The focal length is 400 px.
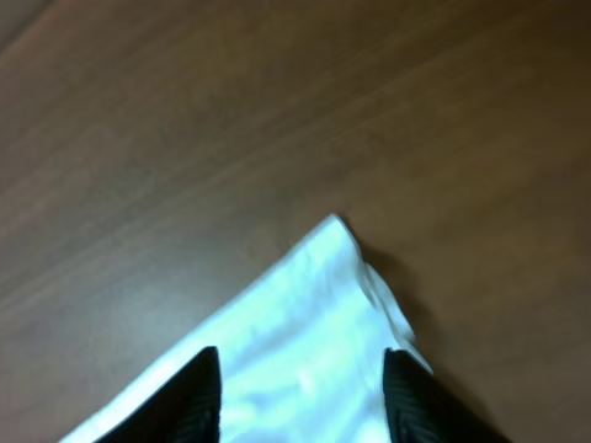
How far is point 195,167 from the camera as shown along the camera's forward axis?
284 millimetres

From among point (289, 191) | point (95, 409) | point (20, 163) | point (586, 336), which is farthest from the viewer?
point (20, 163)

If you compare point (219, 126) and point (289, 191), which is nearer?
point (289, 191)

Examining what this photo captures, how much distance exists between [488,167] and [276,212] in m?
0.125

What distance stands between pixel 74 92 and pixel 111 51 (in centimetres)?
5.0

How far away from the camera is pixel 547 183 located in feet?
0.630

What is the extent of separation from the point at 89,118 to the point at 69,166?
4.4 cm

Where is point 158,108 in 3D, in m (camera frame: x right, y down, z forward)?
(-0.103, -0.085, 0.304)

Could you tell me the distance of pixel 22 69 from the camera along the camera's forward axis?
378mm

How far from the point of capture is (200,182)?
0.922ft

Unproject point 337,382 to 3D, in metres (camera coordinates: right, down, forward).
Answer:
(0.025, 0.092, 0.228)

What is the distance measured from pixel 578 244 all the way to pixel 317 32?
19.2 centimetres

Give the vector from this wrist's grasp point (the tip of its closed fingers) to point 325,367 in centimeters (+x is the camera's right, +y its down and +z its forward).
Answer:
(1.4, 5.0, 13.7)

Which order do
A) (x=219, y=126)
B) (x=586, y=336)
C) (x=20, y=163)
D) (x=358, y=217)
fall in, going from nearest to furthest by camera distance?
(x=586, y=336) < (x=358, y=217) < (x=219, y=126) < (x=20, y=163)

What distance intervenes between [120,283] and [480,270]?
0.250 metres

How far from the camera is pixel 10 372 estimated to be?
347 mm

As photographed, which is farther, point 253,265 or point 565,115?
point 253,265

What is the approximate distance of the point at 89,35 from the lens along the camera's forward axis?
344mm

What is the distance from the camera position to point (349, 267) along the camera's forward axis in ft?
0.757

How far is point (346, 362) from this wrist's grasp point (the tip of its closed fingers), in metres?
0.142

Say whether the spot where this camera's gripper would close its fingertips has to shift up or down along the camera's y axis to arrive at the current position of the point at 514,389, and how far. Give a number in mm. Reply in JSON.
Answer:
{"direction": "down", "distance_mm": 48}

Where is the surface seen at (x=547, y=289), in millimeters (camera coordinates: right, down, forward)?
(123, 33, 188)

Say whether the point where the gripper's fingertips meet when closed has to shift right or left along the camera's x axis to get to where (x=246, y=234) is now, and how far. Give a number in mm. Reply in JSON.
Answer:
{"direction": "left", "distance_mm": 35}

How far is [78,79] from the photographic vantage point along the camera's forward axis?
0.345m

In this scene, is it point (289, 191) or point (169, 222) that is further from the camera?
point (169, 222)

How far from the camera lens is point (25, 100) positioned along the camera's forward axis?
373 mm

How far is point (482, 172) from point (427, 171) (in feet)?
0.091
